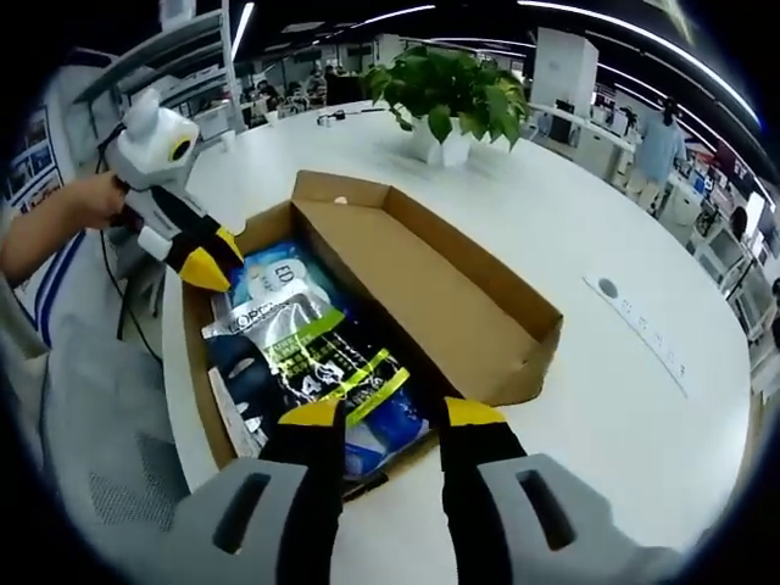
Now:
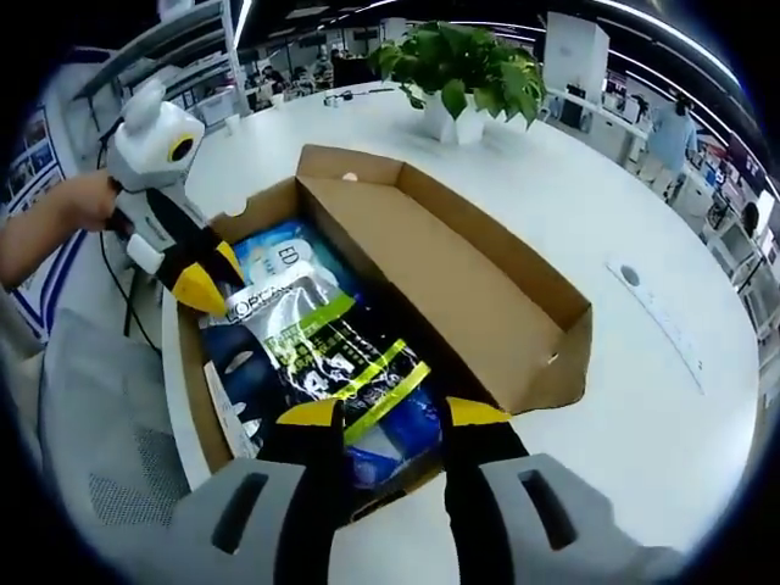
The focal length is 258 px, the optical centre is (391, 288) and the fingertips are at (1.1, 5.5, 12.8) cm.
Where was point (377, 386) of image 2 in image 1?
[363, 389]
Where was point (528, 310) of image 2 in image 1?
[502, 322]
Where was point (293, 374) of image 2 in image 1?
[289, 378]
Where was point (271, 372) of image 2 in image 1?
[270, 376]
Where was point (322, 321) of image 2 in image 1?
[315, 332]
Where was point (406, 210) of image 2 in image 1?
[392, 232]
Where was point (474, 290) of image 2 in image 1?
[451, 306]
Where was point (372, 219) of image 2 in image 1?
[360, 242]
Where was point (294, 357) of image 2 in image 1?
[291, 364]
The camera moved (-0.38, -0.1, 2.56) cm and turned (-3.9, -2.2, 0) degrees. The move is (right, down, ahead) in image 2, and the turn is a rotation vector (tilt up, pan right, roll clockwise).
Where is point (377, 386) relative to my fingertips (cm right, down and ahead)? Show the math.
In image 1: (363, 389)
Lens distortion: small
Without the rotation = (363, 389) rotated by (3.9, 2.2, 0) degrees = (374, 369)
Disparity in y = 369 − 386 = -17 px
Pixels from centre = 369 − 288 = 81 px
Depth = (focal length × move down − pixels from centre × move ahead) / disparity = (258 × (-0.1) − 81 × 2.56) / (-17) = (-25.8 − 207.36) / (-17) = -233.16 / (-17) = 13.7 cm
Right of the camera ≈ -0.8 cm
Down from the camera ≈ 5.5 cm
From the fingertips = (right, down, depth) − fingertips = (-0.8, 5.5, 13.7) − (1.1, 5.5, 12.8) = (-1.9, 0.0, 0.9) cm
Between the fingers? maybe
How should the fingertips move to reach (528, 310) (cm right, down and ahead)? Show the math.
In image 1: (502, 322)
Lens distortion: too large to triangulate
Estimated depth ≈ 20.8 cm
Right of the camera ≈ 12.3 cm
Down from the camera ≈ 2.0 cm
From the fingertips = (right, down, depth) − fingertips = (12.3, 2.0, 20.8) − (1.1, 5.5, 12.8) = (11.2, -3.5, 8.0) cm
Between the fingers? no
